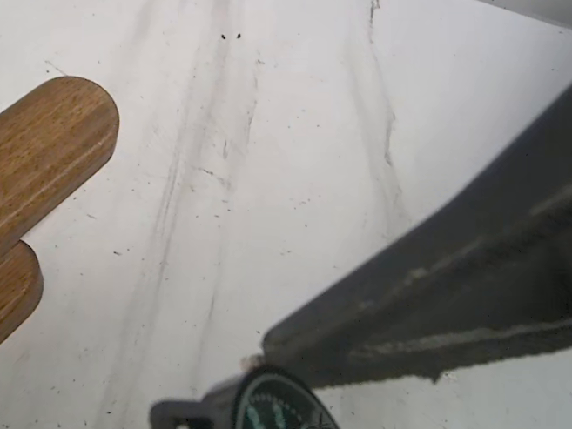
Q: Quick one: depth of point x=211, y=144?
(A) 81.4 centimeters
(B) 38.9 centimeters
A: B
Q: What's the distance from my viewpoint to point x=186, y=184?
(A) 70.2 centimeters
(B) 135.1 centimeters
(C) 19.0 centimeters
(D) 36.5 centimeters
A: D
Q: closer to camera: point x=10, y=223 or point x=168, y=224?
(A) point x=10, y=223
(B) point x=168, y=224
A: A
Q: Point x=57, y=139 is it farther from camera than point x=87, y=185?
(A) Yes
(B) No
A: B
